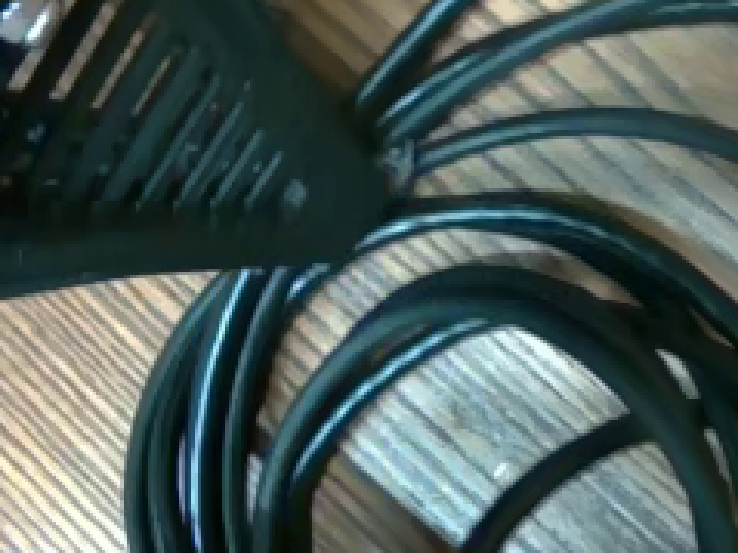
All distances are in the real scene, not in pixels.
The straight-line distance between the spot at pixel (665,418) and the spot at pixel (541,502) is 3.2 centimeters.
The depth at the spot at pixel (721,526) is 12.3 centimeters.
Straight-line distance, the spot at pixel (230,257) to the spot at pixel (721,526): 7.4 centimeters.
